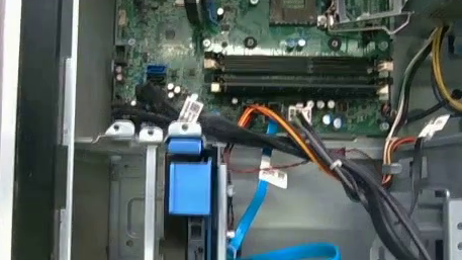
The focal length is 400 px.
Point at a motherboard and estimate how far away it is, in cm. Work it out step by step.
Position in the image: (251, 4)
Edge pixels: (117, 9), (396, 21)
Apparent size = sqrt((396 - 117)**2 + (21 - 9)**2) = 279 px
Real size ~ 24.2 cm
Depth = focal length * real size / apparent size = 400 * 24.2 / 279 = 34.7 cm
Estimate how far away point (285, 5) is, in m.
0.357
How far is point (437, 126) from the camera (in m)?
0.275
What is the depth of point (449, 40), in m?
0.363
